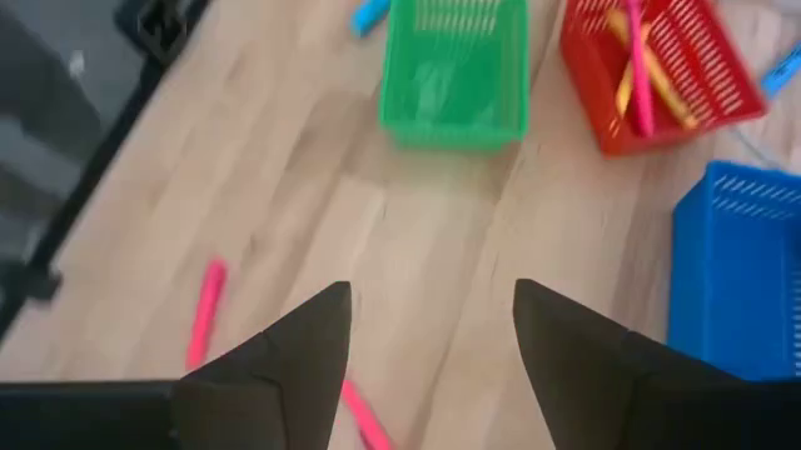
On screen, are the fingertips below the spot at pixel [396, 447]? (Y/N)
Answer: N
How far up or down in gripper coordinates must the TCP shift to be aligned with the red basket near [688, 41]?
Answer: up 8.5 centimetres
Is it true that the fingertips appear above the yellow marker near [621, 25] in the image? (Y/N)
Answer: N
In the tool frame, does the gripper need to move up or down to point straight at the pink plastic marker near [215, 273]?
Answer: down
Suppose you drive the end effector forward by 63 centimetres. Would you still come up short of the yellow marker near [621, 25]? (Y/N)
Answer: N
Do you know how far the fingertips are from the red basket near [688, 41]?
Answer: 39.0 centimetres
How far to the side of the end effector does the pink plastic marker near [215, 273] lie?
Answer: left 15.7 centimetres
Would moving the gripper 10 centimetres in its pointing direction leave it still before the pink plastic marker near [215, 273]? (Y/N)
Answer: Y
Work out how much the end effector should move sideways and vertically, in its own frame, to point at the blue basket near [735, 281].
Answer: right 26.2 centimetres, then down 9.8 centimetres
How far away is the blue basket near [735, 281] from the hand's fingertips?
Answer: 34.0 centimetres
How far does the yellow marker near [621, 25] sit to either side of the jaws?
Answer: right 19.3 centimetres
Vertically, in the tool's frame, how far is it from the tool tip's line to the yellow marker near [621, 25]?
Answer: up 10.0 centimetres
